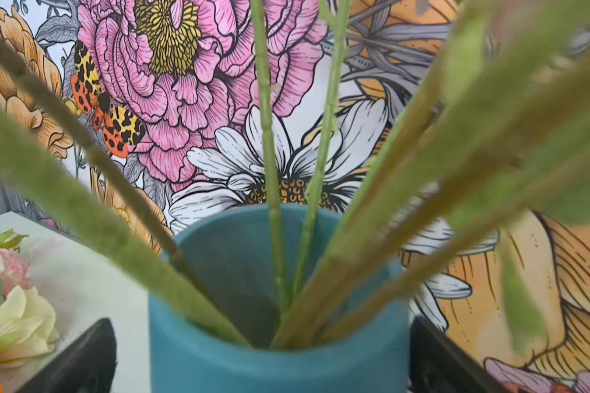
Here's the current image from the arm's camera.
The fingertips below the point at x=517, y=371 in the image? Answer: No.
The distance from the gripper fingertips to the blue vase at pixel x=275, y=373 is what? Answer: It's 0.044 metres.
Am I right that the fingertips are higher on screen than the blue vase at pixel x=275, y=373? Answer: Yes.
